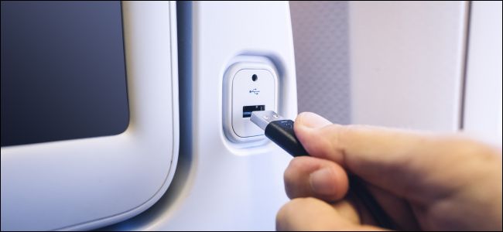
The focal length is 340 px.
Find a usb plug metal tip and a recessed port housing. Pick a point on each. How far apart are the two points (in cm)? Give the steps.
Usb plug metal tip: at (264, 118), depth ≈ 16.0 cm
Recessed port housing: at (248, 97), depth ≈ 17.4 cm
Offset across the image ≈ 1.3 cm
Depth offset = 17.4 - 16.0 = 1.4 cm
Total distance = √(offset across the image² + depth offset²) = √(1.3² + 1.4²) = 1.9 cm
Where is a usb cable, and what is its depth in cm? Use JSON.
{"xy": [296, 149], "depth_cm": 13.3}
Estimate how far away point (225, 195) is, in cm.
17.4
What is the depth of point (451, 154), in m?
0.10
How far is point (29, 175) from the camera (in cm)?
12.9
